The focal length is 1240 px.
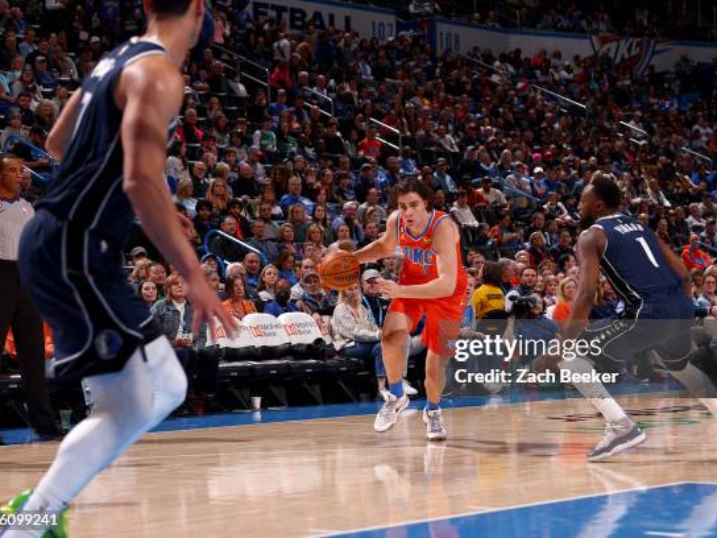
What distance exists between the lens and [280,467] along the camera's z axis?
7.59 metres

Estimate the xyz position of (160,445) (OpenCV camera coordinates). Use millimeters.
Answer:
(-1444, 1281, 9017)

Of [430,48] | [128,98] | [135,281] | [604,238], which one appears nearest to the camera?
[128,98]

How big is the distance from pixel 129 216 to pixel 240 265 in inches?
329

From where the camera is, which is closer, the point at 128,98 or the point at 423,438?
the point at 128,98

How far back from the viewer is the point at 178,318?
11394 mm

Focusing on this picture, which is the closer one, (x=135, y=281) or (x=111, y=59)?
(x=111, y=59)

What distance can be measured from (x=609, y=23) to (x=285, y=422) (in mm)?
24149

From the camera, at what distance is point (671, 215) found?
22448 millimetres

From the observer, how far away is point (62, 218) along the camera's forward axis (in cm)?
374

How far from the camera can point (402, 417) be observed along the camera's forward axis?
36.9 ft

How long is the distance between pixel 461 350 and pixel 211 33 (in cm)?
1030

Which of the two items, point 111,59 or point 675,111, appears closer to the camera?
point 111,59

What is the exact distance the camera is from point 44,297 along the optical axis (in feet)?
12.2

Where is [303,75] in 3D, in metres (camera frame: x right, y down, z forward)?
(-0.90, -3.16, 20.26)

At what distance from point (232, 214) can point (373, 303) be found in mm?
1970

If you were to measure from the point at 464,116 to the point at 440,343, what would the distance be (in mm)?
14590

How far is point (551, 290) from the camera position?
50.7 ft

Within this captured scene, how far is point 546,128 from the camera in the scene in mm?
25351

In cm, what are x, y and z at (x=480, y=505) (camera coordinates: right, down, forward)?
(59, 114, 598)

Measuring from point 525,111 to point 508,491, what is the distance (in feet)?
65.6

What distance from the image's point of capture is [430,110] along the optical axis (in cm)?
2279

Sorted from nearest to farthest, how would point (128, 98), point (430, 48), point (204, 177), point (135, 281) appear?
point (128, 98), point (135, 281), point (204, 177), point (430, 48)
